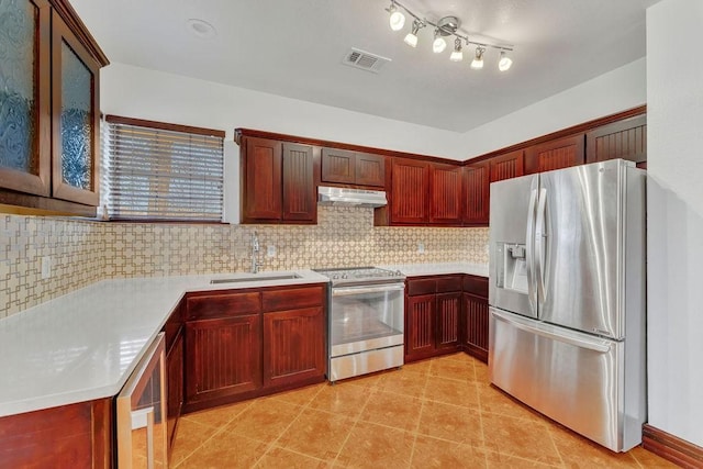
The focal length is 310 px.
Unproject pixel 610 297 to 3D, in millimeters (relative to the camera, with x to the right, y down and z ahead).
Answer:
(1560, 378, 1879)

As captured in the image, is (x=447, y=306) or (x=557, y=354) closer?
(x=557, y=354)

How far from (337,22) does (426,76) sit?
99cm

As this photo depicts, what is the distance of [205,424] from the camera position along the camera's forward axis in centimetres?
214

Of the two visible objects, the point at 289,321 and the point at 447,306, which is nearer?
the point at 289,321

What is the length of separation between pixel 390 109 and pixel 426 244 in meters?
1.65

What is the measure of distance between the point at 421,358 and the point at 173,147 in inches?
120

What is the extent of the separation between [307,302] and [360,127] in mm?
2059

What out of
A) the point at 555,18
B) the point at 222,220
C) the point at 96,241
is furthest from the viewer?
the point at 222,220

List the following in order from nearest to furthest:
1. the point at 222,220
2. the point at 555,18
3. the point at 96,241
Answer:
1. the point at 555,18
2. the point at 96,241
3. the point at 222,220

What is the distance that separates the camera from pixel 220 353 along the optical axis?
231 cm

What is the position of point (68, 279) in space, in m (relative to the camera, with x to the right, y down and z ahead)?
(-1.79, 0.28, 1.97)

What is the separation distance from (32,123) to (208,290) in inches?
56.6

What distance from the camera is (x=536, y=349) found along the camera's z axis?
2262mm

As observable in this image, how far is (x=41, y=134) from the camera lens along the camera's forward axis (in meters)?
1.11

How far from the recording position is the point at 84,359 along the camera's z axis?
1024 millimetres

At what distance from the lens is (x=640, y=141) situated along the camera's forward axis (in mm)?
2176

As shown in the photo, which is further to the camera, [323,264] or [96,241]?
[323,264]

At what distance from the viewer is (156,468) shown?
1.31 m

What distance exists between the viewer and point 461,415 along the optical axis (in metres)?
2.27

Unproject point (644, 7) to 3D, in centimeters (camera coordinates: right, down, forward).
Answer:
(179, -139, 190)

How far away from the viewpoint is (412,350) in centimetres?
309

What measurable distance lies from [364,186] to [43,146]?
2.38 m
